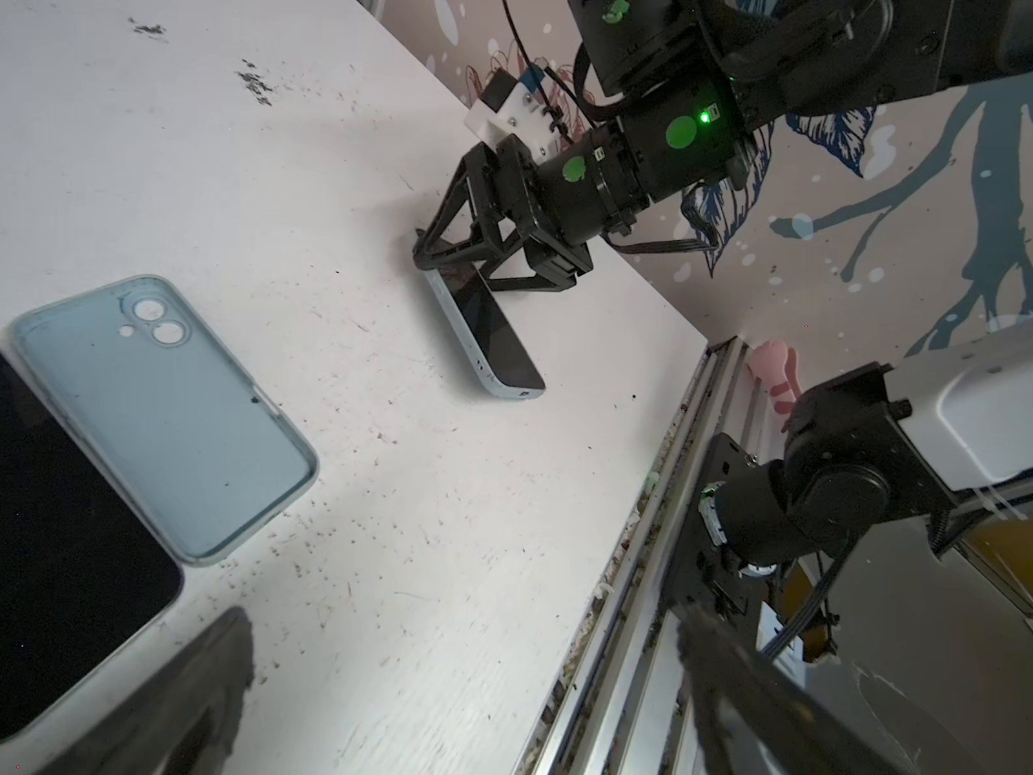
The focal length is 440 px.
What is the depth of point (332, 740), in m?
0.185
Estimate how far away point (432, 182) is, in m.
0.459
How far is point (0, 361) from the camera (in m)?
0.198
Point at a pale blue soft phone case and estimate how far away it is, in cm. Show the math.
Pixel: (163, 415)
Edge pixels: (71, 297), (262, 525)
Size in pixels = √((262 - 71)² + (525 - 297)²) = 297 px
Real size ≈ 15.4 cm
Distance = focal length · real size / size in pixels = 440 · 15.4 / 297 = 22.8 cm
